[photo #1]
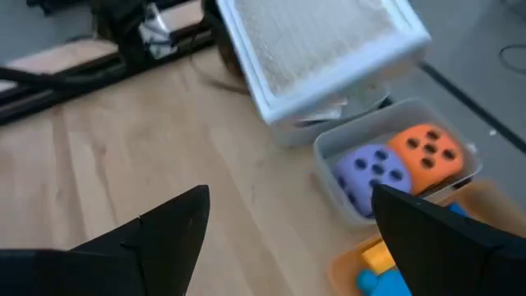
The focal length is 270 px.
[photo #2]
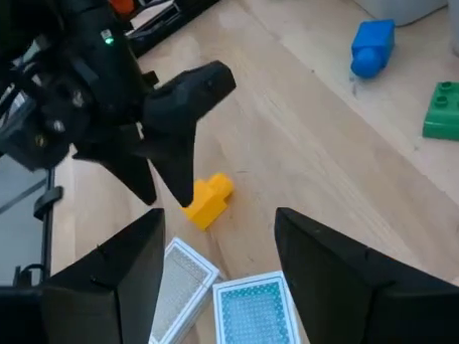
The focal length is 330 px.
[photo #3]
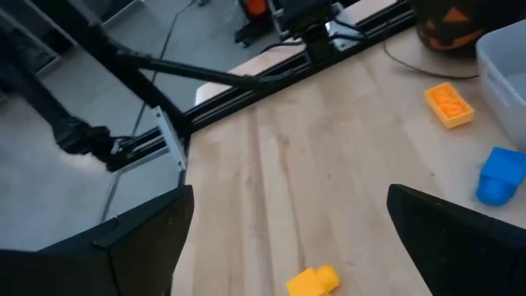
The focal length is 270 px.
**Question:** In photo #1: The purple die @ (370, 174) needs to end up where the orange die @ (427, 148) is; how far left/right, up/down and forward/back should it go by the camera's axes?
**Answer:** 89 millimetres right, 34 millimetres up and 23 millimetres forward

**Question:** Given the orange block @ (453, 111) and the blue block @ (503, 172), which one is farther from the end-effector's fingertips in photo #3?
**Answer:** the orange block

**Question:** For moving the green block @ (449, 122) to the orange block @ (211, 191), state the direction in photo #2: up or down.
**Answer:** down

